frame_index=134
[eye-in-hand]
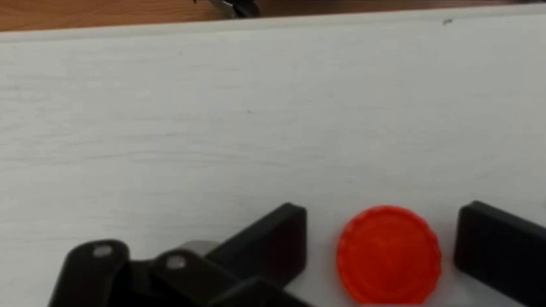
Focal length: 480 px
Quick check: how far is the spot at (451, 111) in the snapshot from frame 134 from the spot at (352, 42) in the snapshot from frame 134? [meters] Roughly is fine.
Approximately 0.04 meters.

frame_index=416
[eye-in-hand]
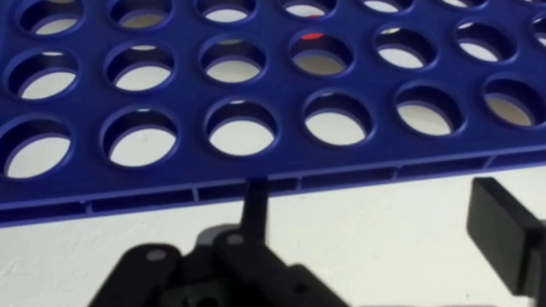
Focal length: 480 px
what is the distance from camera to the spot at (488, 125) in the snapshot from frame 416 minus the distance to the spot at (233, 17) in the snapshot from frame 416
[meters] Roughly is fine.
Approximately -0.03 meters.

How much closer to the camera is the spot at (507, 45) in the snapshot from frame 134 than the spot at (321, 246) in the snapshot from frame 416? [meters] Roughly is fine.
0.29 meters.

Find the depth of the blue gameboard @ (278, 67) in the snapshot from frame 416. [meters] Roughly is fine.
Approximately 0.18 meters.

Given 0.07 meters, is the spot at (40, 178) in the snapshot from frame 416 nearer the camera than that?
No.

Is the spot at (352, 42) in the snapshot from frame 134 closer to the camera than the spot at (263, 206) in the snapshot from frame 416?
No.

